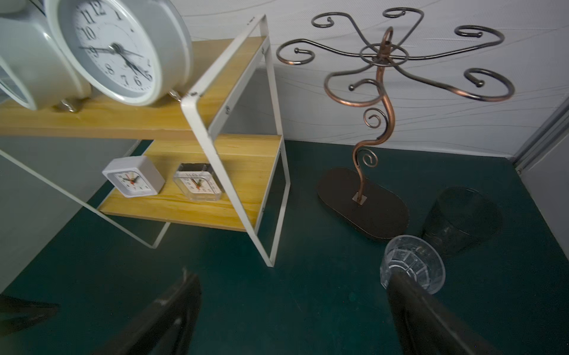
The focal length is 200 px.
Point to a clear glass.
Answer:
[412, 264]

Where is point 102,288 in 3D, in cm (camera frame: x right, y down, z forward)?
(-40.2, 23.0, 42.4)

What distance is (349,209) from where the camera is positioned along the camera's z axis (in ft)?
1.516

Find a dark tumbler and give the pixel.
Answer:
(459,222)

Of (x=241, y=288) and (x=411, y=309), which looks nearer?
(x=411, y=309)

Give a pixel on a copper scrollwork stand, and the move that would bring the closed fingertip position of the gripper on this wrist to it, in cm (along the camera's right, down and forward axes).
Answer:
[381, 91], offset (12.0, -15.2, 17.2)

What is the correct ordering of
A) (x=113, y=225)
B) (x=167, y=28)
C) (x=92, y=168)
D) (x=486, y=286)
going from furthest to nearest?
(x=92, y=168), (x=113, y=225), (x=486, y=286), (x=167, y=28)

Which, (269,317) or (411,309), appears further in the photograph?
(269,317)

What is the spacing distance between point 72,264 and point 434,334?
0.700m

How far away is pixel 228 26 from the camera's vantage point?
1.465 feet

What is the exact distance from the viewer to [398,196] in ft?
1.636

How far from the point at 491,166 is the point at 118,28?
766 millimetres

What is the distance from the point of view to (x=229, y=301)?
38.8cm

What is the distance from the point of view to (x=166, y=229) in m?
0.499

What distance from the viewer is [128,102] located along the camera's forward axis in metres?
0.181

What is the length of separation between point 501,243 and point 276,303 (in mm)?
471

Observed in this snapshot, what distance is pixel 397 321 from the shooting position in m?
0.089

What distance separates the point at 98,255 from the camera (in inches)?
18.63

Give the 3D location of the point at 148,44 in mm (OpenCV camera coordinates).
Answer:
(-106, -89, 147)

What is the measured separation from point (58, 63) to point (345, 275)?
18.75 inches
